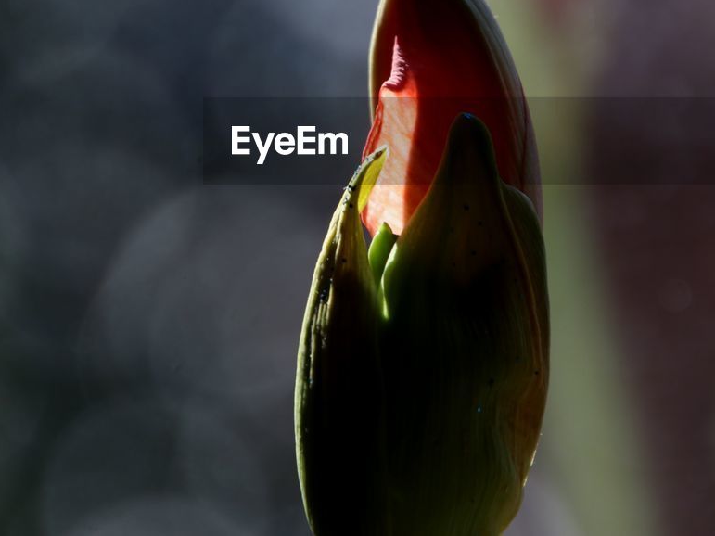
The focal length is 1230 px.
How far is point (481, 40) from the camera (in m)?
0.190
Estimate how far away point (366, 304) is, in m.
0.176
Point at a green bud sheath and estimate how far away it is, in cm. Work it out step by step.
Position in the image: (341, 377)
Edges: (334, 534), (369, 156)
Size in the image = √((369 - 334)² + (534 - 156)²) = 380 px
Physical size ≈ 5.4 cm
Distance from the camera = focal length × physical size / size in the image = 1230 × 5.4 / 380 = 17.5 cm
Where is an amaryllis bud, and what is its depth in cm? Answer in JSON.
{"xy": [427, 307], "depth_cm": 17.4}
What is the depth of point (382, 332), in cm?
17.6
